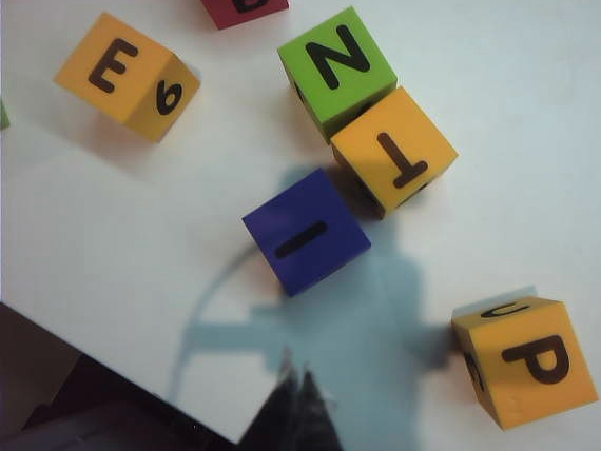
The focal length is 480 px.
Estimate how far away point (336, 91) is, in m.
0.264
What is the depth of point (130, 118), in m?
0.270
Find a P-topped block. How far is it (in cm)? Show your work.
Pixel: (524, 364)
Edges: (506, 302), (544, 418)
Size in the image = sqrt((544 - 506)^2 + (418 - 302)^2) = 122 px
True size: about 6.1 cm
Distance = focal length * true size / size in the image = 480 * 6.1 / 122 = 24.0 cm
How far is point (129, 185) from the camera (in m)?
0.312
